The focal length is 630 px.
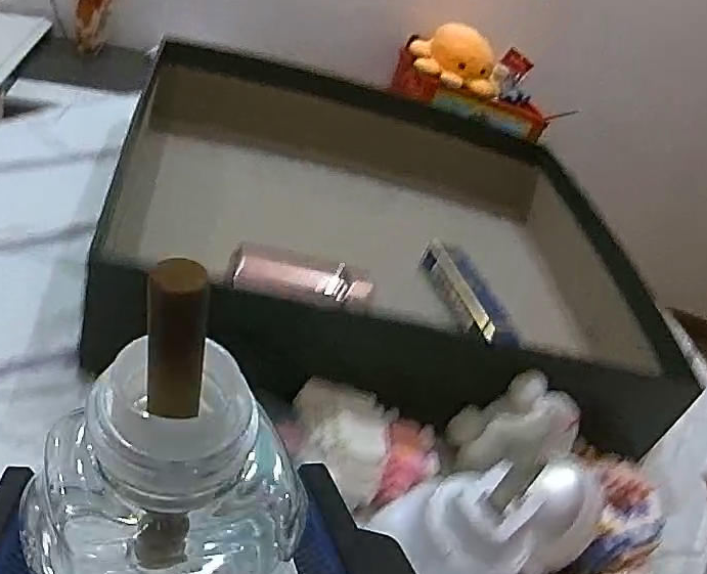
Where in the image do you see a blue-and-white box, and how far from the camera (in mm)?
(469, 285), 325 mm

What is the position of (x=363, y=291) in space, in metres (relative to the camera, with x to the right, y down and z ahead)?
(0.004, 0.001, 0.240)

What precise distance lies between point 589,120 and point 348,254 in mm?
1538

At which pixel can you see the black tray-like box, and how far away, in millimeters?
[337,352], 221 millimeters

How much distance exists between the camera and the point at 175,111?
1.252ft

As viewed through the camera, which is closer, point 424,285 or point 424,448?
point 424,448

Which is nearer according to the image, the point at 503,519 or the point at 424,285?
the point at 503,519

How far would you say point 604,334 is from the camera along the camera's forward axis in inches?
13.77

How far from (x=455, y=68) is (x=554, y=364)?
115.9cm

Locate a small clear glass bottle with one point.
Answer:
[165, 515]

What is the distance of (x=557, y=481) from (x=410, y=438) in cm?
5.8

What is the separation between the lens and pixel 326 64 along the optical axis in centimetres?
143.4

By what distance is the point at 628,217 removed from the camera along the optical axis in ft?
6.13

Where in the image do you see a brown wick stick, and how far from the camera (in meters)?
(178, 339), 0.081 meters

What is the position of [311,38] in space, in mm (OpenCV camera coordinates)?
(-70, -572, 1387)

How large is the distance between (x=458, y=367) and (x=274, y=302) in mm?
77

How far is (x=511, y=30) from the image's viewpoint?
1452 millimetres

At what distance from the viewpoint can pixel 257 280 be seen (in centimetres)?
22.3

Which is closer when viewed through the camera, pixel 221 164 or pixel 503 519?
pixel 503 519

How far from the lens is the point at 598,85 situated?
1578mm

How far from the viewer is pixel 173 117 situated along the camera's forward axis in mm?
382
